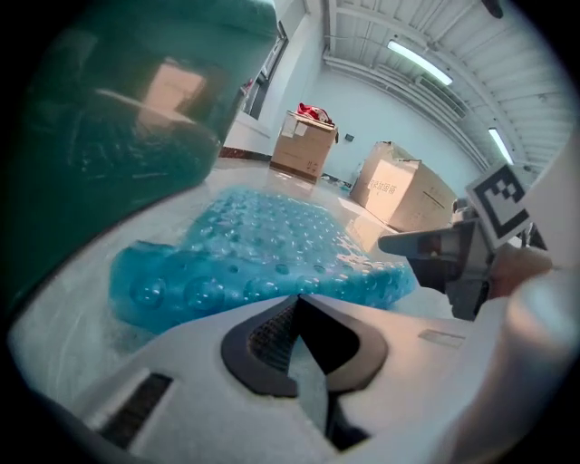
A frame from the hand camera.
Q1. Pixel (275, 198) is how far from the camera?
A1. 46.6 cm

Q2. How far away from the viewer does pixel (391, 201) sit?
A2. 75.5 cm

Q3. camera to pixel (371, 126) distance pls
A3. 221.2 cm

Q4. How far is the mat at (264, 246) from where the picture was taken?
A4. 22.6 cm

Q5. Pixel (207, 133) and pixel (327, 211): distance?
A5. 48.3 cm

